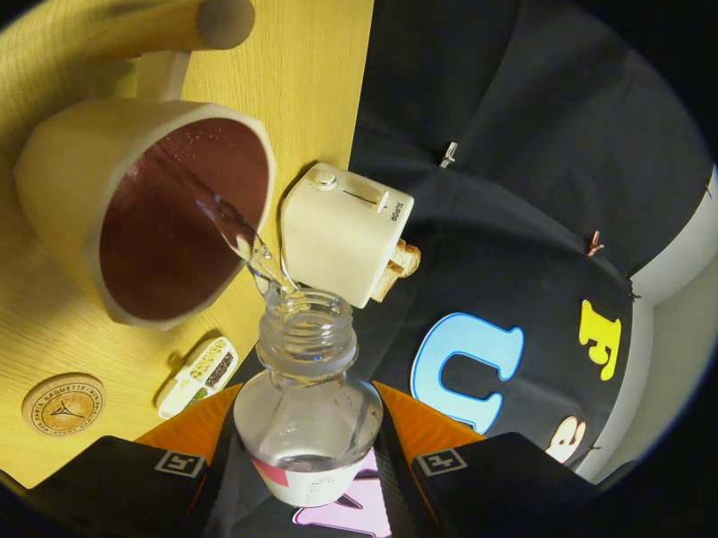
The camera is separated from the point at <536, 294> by 81 cm.
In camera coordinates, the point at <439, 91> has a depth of 79 cm.
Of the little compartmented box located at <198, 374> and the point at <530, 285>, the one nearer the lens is the little compartmented box located at <198, 374>.
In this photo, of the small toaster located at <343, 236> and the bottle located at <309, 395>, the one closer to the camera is the bottle.
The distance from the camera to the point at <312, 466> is 9 cm.
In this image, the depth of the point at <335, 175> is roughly 39 cm.
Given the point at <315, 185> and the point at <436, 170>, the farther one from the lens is the point at <436, 170>.
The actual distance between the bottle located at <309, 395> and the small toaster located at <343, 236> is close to 28 cm.
